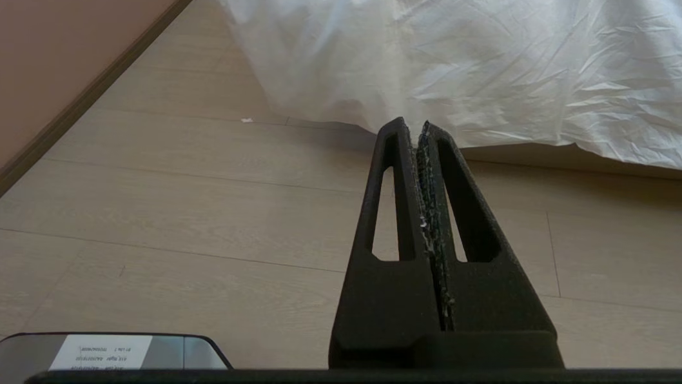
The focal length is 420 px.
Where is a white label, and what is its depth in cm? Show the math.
Location: (88, 352)
Edge pixels: (58, 351), (146, 353)
Apparent size = sqrt((146 - 58)**2 + (353 - 351)**2) = 88 px
Actual size ~ 9.8 cm
Distance = focal length * actual size / apparent size = 420 * 9.8 / 88 = 46.8 cm
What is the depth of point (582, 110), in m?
0.69
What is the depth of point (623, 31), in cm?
60.8
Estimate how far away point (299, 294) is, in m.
0.77
